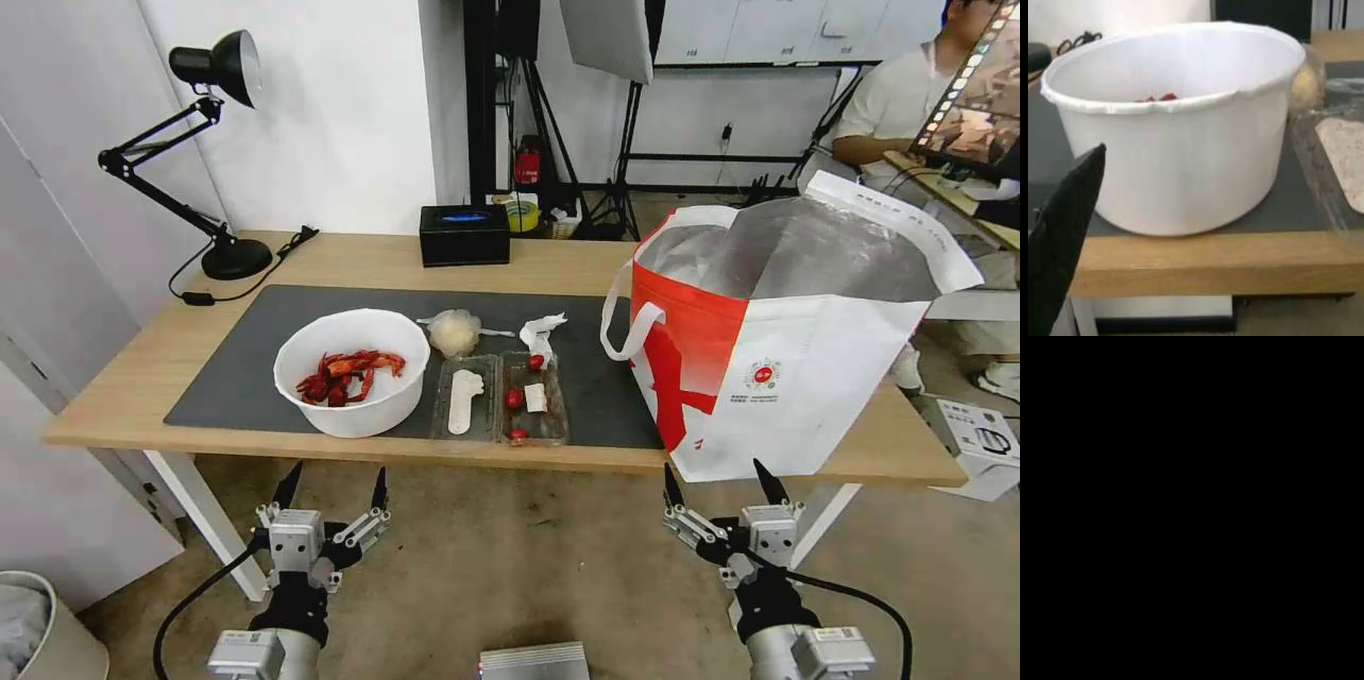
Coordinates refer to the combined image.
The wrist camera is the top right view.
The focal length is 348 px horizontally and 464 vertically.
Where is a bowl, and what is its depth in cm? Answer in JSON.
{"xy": [1175, 123], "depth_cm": 23.3}
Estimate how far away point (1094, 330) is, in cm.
118.3
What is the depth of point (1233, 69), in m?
0.405
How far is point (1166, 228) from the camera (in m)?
0.282
